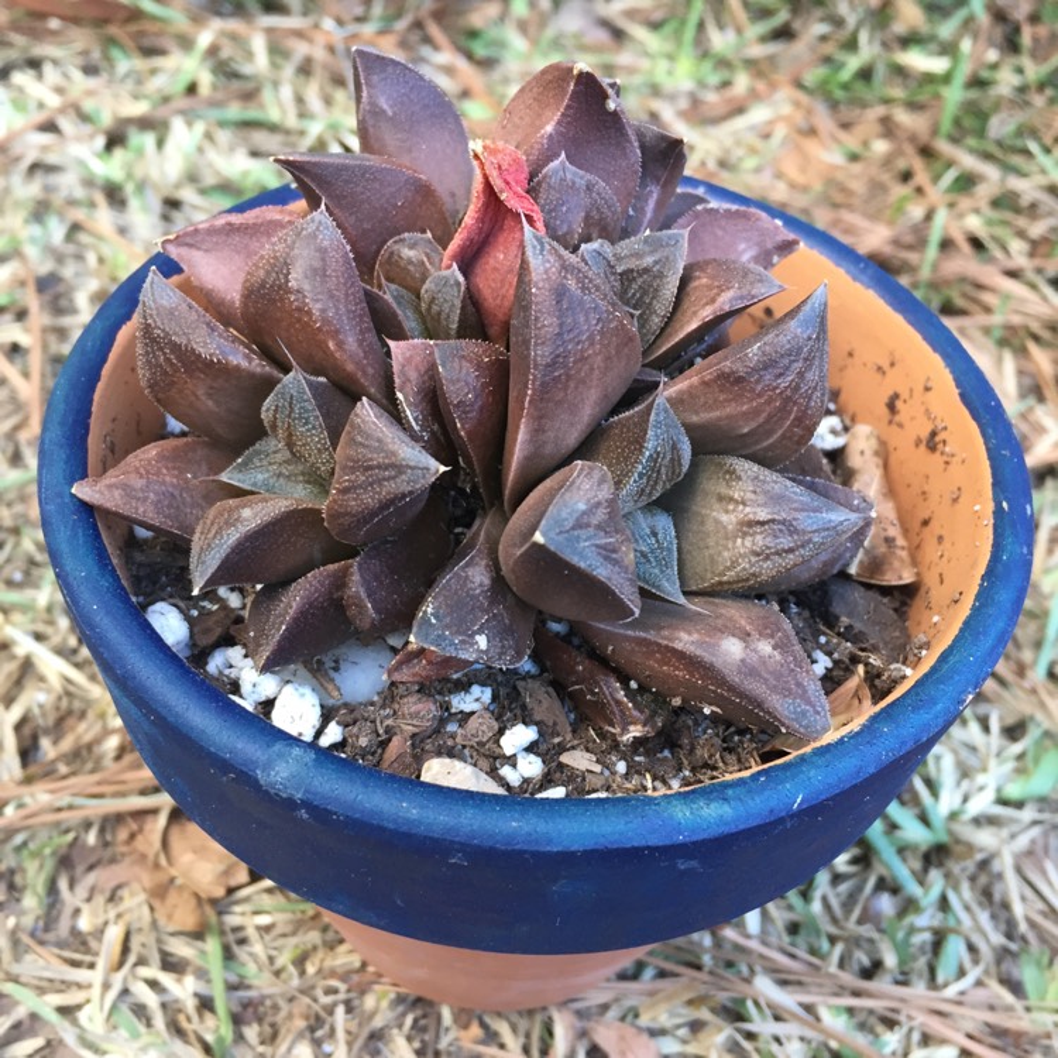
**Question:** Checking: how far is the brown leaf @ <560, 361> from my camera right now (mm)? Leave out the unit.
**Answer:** 192

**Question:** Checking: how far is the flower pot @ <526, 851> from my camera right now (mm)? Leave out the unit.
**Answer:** 183

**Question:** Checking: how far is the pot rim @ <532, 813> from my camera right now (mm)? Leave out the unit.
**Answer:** 184

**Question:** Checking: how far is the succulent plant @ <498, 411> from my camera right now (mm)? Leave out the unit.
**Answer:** 201

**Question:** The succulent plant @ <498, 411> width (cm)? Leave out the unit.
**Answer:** 8.9

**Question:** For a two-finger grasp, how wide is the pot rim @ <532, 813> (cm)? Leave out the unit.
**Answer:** 10.4

